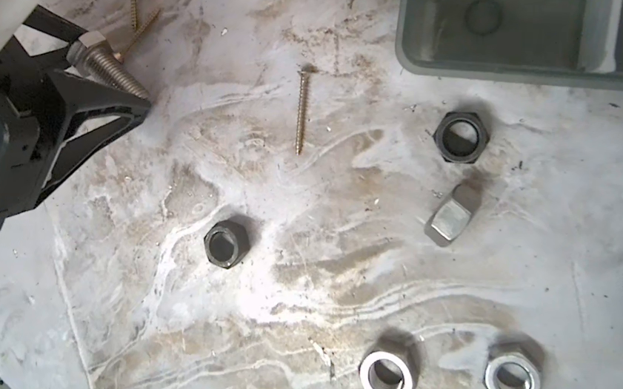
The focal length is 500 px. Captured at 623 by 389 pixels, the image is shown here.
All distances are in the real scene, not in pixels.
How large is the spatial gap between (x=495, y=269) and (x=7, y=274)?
30.2 centimetres

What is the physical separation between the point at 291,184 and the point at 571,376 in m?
0.144

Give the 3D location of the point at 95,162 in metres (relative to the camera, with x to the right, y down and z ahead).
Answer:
(-0.132, -0.019, 0.294)

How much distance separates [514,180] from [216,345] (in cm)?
17.2

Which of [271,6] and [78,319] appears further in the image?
[78,319]

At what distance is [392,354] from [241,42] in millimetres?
161

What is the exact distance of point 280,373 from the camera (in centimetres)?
26.9

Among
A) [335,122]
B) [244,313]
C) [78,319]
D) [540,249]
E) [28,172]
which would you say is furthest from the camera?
[78,319]

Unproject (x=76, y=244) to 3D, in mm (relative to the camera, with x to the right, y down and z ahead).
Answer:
(-147, 28, 306)

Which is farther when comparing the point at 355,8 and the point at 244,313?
the point at 244,313

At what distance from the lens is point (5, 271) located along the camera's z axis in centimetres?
32.7

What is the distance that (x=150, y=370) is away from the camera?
296mm

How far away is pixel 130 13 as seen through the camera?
276mm

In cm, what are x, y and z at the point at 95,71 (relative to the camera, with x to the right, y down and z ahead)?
(-12.1, -6.4, 26.4)

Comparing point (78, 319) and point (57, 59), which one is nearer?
point (57, 59)

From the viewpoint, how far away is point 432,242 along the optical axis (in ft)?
0.777

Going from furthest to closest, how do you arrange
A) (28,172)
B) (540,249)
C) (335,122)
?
(335,122), (540,249), (28,172)

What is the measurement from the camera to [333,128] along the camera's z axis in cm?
24.6

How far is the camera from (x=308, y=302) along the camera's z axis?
0.260 metres

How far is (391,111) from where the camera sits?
23.6 cm

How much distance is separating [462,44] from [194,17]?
14.1 centimetres

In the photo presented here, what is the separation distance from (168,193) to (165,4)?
0.329 ft

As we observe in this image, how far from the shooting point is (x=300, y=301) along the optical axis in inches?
10.27
